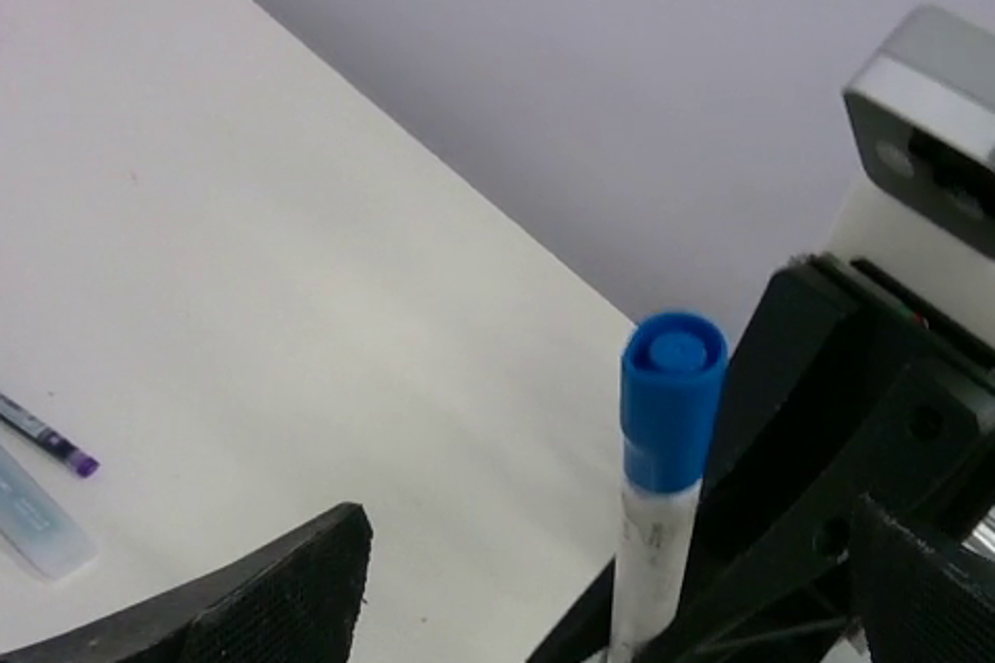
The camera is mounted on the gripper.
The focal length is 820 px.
(1) What gripper opening do I need for the dark blue pen cap in mm? Leave out the unit.
Solution: 15
